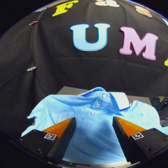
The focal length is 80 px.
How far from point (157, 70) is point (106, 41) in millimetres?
630

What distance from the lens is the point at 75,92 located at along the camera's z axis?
0.323 m

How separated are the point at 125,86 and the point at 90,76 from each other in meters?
0.384

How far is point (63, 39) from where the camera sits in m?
0.557

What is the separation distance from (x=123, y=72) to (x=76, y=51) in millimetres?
488

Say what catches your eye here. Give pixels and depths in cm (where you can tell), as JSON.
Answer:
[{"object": "tabletop", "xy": [70, 90], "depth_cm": 34.3}, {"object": "light-blue polo shirt", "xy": [93, 130]}]

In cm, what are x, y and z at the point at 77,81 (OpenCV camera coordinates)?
(-7.3, -3.0, 80.5)

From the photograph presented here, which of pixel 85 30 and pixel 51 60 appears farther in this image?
pixel 51 60

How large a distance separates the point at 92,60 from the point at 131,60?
1.184ft

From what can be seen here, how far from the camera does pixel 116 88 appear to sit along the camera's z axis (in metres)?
0.765

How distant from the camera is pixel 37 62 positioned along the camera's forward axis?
658mm

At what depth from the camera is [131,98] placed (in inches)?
10.03

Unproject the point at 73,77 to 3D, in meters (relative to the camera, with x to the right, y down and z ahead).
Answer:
(-0.108, -0.076, 0.784)

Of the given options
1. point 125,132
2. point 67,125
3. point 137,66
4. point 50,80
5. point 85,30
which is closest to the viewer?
point 125,132

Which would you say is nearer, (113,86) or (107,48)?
(107,48)

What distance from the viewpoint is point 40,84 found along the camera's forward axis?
30.24 inches

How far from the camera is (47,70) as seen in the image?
751 millimetres

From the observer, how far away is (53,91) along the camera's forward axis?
88.8 cm
